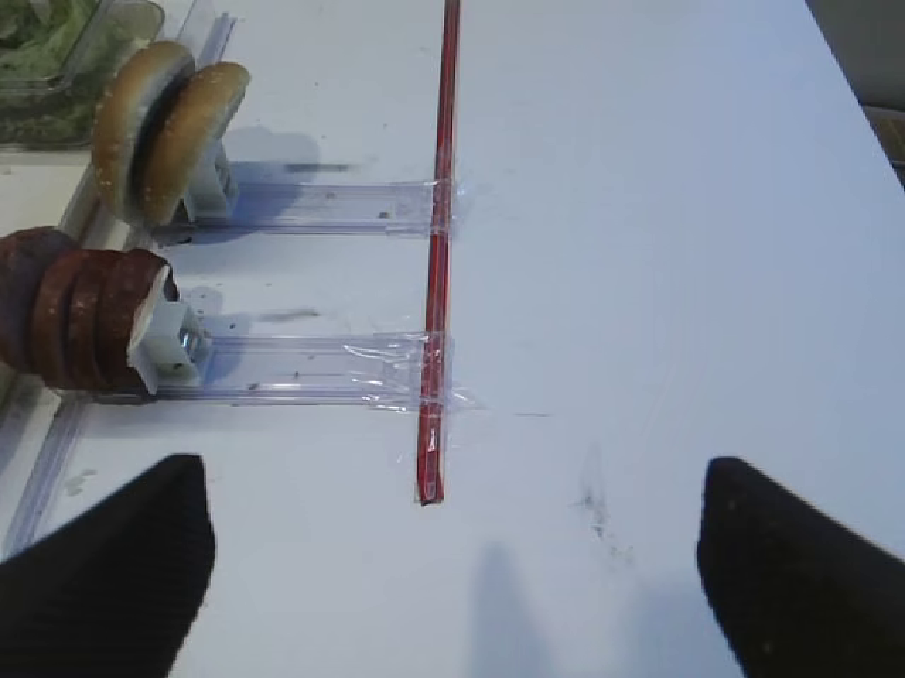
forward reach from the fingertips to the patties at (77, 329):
16.4 cm
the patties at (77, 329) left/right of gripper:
Left
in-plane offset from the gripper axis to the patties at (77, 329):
Left by 15.3 cm, then down by 3.5 cm
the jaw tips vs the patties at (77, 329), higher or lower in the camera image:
Lower
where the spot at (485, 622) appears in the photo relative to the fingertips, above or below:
Below
